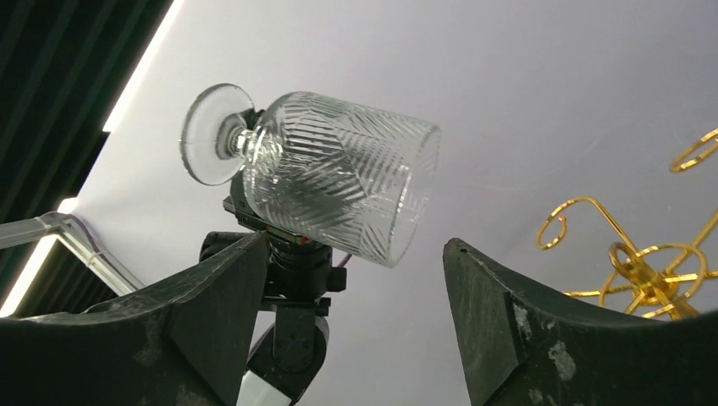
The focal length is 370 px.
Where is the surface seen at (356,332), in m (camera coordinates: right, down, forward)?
(-0.007, 0.221, 0.628)

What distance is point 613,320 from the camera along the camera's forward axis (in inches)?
2.63

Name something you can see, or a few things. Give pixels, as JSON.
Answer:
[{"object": "glass", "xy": [339, 173]}]

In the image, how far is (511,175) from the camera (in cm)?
52.7

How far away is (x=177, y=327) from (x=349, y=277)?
54.3cm

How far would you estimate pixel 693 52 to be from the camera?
0.453 m

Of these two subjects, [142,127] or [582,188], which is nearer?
[582,188]

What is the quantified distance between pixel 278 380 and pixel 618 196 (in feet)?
1.617

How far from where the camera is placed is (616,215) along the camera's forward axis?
506mm

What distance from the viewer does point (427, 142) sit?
14.5cm

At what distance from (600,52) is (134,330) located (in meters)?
0.585

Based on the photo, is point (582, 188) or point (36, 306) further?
point (36, 306)

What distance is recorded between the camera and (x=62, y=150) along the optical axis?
2.052m

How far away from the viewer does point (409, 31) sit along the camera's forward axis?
519 millimetres

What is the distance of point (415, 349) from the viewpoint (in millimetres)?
611

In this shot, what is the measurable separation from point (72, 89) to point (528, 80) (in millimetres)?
2189

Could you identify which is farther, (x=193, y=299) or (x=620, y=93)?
(x=620, y=93)

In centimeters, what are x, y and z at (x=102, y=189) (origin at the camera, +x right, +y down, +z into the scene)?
(-49.4, -2.7, 69.2)
